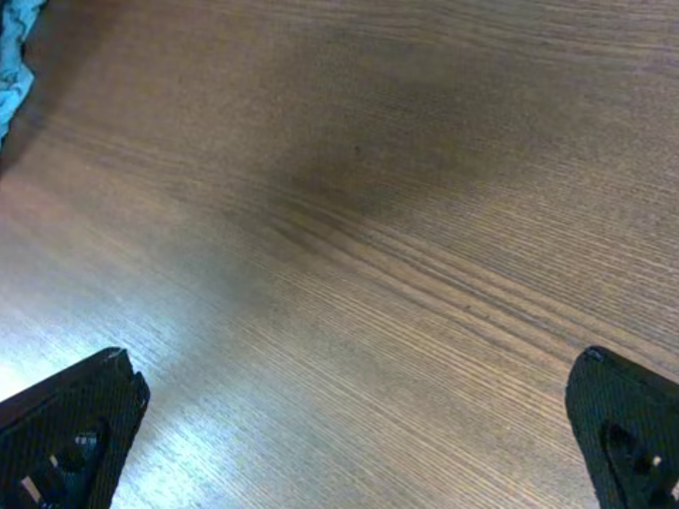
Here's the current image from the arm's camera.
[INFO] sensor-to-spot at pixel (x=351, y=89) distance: 0.337m
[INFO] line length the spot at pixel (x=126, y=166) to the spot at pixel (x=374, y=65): 0.252m
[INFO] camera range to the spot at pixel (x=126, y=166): 0.433m
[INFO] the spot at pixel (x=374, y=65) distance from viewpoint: 0.333m
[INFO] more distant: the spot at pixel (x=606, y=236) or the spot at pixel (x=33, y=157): The spot at pixel (x=33, y=157)
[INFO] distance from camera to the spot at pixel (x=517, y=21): 0.290m
